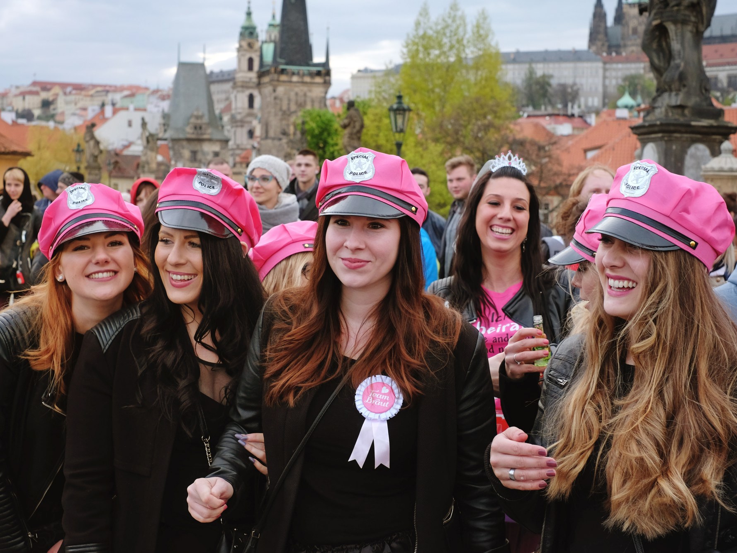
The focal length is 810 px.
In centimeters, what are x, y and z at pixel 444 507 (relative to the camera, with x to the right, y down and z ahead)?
(25, 77, 270)

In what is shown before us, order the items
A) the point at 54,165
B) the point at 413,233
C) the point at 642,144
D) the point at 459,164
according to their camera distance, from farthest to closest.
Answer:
1. the point at 54,165
2. the point at 642,144
3. the point at 459,164
4. the point at 413,233

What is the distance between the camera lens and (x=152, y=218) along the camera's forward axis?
4529 millimetres

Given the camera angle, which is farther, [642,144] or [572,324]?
[642,144]

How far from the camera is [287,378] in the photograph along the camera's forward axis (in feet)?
9.02

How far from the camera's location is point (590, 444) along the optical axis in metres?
2.44

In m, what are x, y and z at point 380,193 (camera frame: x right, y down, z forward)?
(0.04, -0.28, 2.75)

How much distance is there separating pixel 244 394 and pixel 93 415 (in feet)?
1.98

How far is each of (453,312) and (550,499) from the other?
732 mm

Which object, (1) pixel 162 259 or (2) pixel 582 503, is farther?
(1) pixel 162 259

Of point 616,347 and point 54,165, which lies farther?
point 54,165

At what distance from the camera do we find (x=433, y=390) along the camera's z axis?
271 cm

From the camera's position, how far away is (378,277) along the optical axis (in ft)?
9.23

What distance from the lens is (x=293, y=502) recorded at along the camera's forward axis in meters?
2.69

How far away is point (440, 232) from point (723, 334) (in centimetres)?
687

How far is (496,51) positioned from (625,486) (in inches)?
1690

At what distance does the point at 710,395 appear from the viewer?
231 cm

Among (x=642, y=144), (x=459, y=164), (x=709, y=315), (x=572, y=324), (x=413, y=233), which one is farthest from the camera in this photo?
(x=642, y=144)

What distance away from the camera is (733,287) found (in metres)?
3.30

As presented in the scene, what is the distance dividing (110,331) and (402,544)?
4.59 feet

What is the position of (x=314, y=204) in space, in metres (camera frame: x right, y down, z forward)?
(-0.56, -0.75, 8.45)

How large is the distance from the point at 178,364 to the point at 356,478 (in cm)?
92

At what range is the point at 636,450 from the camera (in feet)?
7.64
